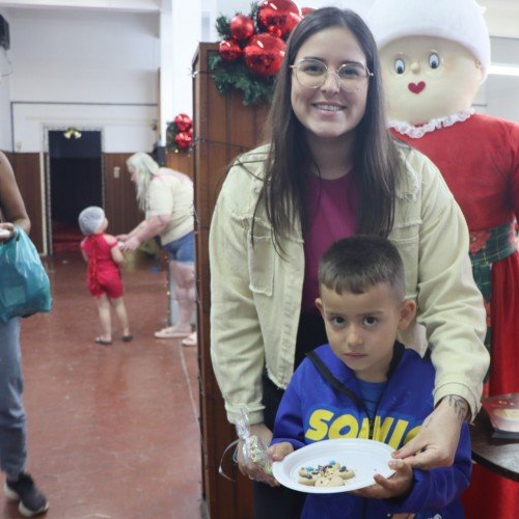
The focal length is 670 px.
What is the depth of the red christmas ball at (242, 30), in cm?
217.4
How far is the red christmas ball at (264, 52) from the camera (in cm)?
218.2
